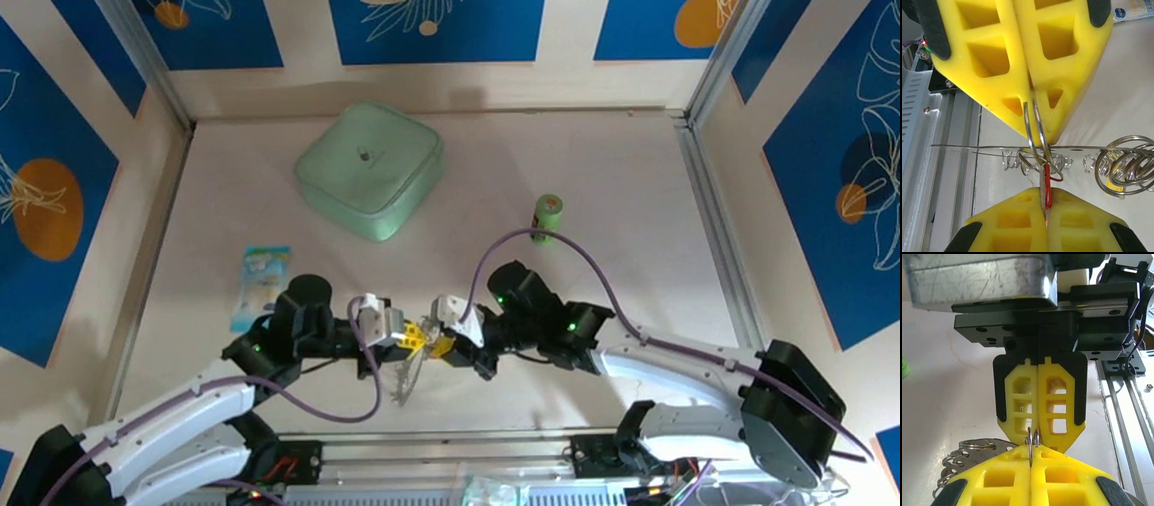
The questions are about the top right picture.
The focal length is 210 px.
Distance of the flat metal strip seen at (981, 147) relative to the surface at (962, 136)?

3.3 centimeters

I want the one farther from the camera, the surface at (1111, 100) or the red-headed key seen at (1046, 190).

the surface at (1111, 100)

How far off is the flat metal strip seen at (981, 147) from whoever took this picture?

26.1 centimeters

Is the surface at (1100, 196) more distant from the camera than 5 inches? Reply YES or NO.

YES

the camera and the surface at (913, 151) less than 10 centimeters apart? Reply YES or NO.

NO

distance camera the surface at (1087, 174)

22.2 centimeters

